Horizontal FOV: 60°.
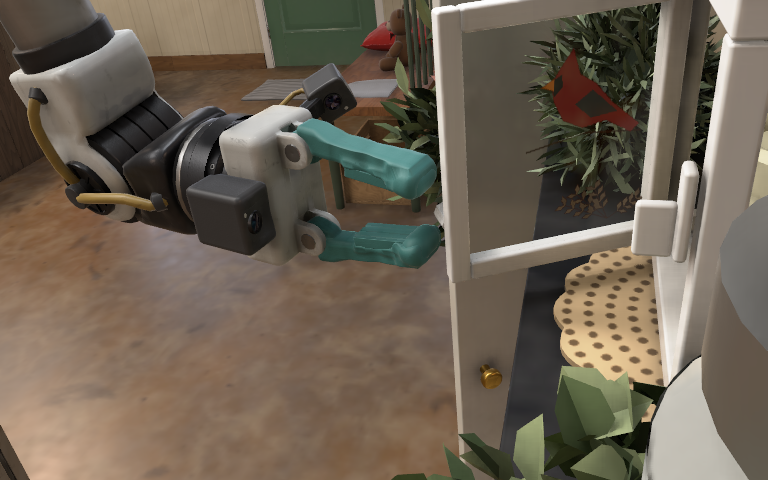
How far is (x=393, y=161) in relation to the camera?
0.29 metres

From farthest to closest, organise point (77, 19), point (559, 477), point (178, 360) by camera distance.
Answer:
point (178, 360) → point (77, 19) → point (559, 477)

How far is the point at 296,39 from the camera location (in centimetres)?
458.4

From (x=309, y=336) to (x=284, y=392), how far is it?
24.1 centimetres

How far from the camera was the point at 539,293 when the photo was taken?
322 millimetres

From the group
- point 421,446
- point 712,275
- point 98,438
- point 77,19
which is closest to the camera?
point 712,275

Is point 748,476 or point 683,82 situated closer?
point 748,476

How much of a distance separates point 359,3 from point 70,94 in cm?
425.7

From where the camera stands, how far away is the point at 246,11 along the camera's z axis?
4559mm

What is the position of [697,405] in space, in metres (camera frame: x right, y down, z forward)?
(0.045, 0.024, 0.096)

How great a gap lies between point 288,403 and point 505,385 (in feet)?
3.61

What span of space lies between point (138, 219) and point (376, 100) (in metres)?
2.11

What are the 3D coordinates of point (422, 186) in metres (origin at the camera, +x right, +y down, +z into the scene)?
(0.017, -0.024, 0.294)

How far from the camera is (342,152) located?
1.007ft

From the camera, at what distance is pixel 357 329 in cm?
201.2

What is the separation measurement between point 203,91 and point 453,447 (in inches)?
135.91

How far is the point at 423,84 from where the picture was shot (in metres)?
2.55

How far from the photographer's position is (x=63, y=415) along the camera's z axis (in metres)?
1.81

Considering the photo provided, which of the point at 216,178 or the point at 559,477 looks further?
the point at 216,178

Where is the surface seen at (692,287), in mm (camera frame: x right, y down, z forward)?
(96, 15, 207)

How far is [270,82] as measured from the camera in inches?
172.69

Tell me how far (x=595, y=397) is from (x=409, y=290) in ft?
6.48

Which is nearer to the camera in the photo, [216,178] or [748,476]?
[748,476]
